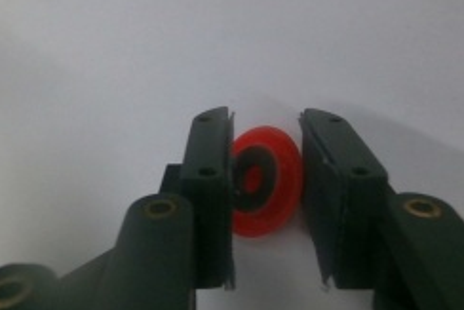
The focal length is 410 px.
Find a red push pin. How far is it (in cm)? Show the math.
Position in the image: (267, 172)
Edges: (267, 126), (267, 232)
Span in the image = 232 − 126 = 106 px
Physical span ≈ 2.5 cm
Distance = focal length × physical span / span in the image = 410 × 2.5 / 106 = 9.7 cm
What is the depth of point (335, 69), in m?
0.13
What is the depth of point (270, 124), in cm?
12.6
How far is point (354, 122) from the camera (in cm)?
11.7
